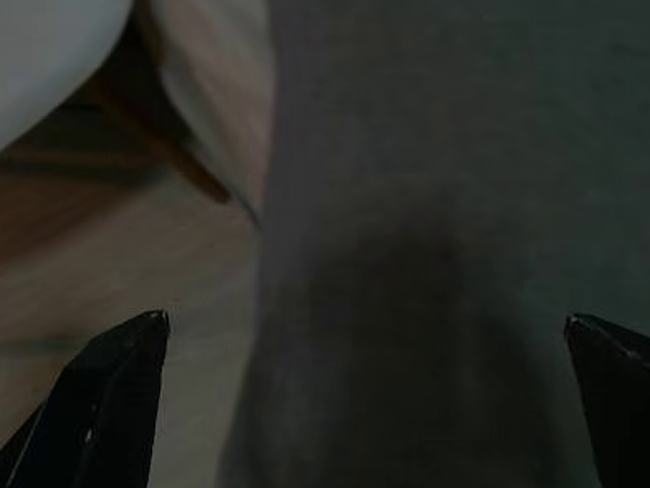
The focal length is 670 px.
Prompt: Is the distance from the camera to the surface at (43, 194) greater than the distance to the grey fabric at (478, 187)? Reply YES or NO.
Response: YES

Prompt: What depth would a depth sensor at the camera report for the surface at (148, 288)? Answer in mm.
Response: approximately 850 mm

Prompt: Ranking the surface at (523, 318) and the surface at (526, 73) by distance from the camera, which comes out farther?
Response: the surface at (526, 73)

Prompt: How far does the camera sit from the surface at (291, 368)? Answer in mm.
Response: approximately 199 mm

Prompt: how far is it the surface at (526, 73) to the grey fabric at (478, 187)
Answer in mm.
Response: approximately 49 mm

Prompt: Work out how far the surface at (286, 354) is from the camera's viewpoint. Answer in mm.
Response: approximately 203 mm

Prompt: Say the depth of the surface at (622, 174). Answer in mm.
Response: approximately 206 mm

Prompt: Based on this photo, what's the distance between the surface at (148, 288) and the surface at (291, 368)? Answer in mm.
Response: approximately 686 mm

